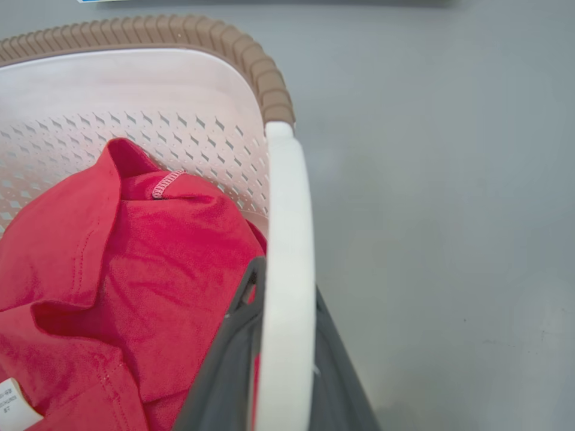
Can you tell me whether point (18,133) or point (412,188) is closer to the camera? point (18,133)
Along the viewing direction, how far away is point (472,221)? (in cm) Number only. 28.7
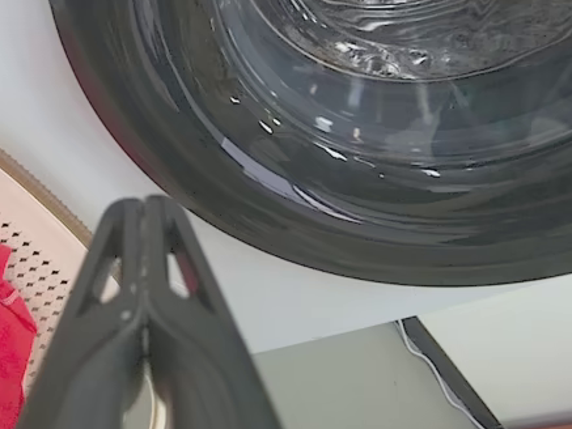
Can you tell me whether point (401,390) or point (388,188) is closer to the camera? point (388,188)
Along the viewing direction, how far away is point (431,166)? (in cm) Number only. 53.8
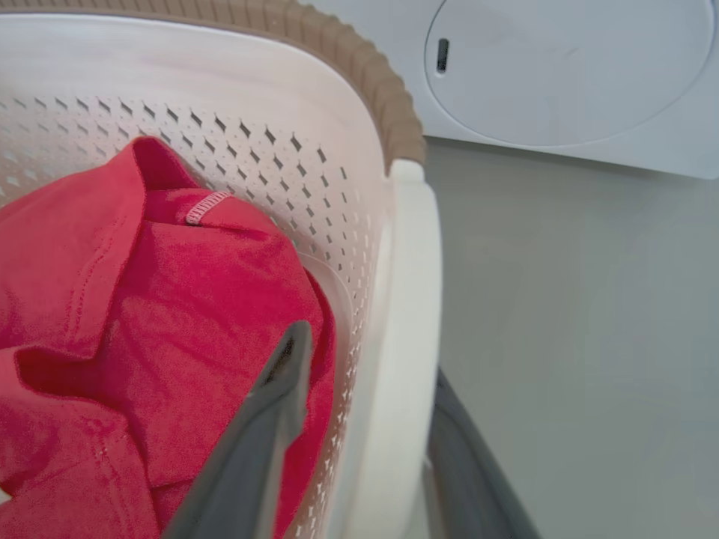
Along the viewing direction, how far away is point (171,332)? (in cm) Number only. 14.7
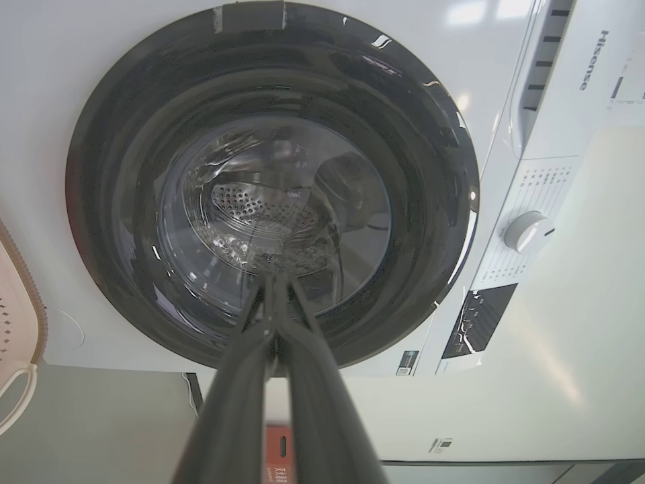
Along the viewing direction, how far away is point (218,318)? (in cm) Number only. 51.9
